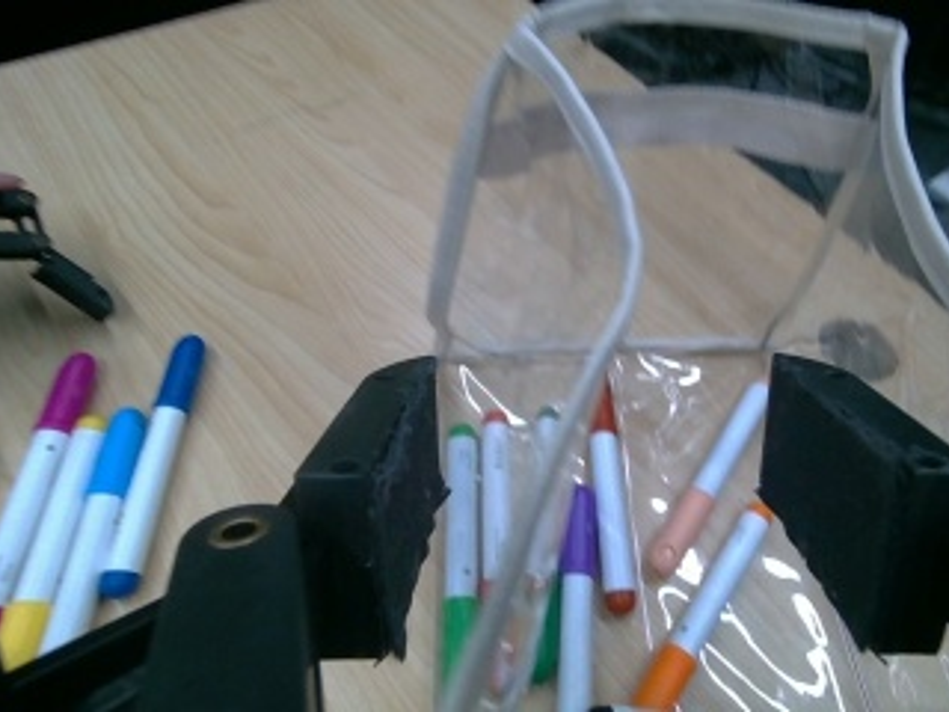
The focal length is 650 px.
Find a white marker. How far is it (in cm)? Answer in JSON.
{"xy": [131, 544], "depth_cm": 28.3}
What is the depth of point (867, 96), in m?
0.251
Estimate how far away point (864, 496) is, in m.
0.074
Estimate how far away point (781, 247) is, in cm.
45.7
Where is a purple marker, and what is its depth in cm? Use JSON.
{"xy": [582, 526], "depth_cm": 31.1}
